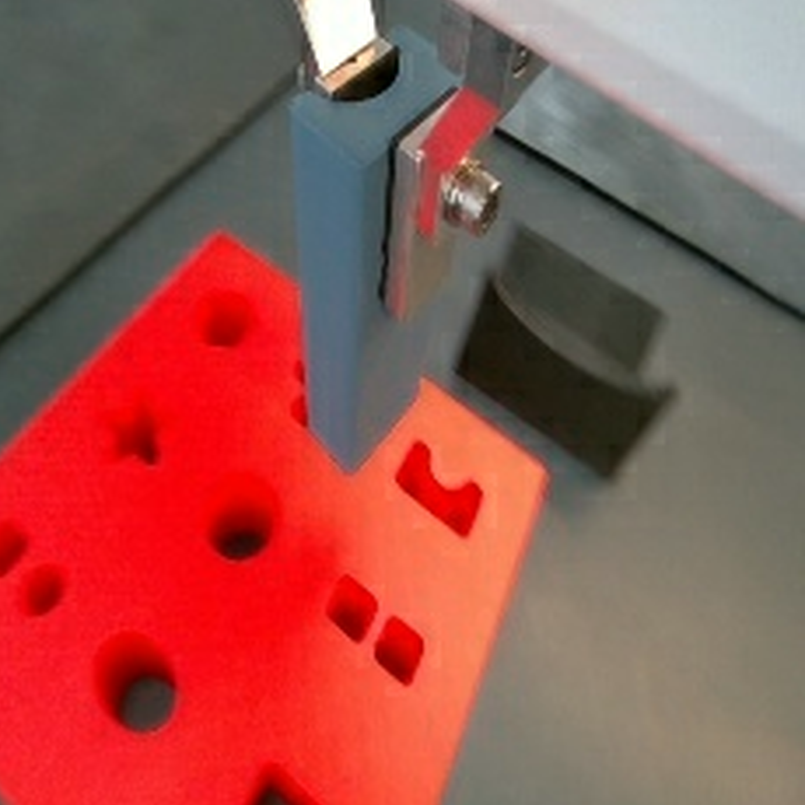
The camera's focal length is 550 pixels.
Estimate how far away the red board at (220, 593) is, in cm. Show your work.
Physical size ≈ 22.7 cm
Endpoints: (16, 443), (450, 763)
Size in the image = sqrt((450 - 16)^2 + (763 - 443)^2) = 539 px
Distance = focal length * physical size / size in the image = 550 * 22.7 / 539 = 23.2 cm
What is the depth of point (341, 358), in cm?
16.1
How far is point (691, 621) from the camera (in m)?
0.32
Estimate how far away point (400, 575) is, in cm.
25.8
